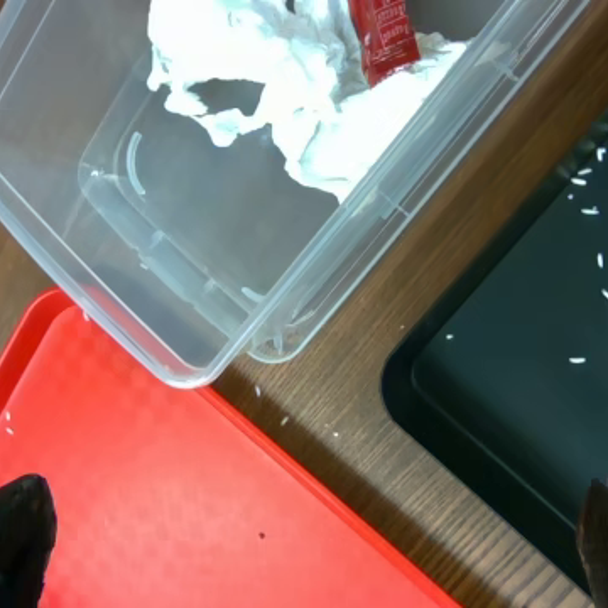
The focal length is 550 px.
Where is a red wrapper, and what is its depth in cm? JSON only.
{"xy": [394, 51], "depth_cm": 25.3}
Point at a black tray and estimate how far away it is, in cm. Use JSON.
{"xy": [536, 423], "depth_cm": 27.9}
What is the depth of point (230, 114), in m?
0.309
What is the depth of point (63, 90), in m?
0.292
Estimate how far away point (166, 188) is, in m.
0.335
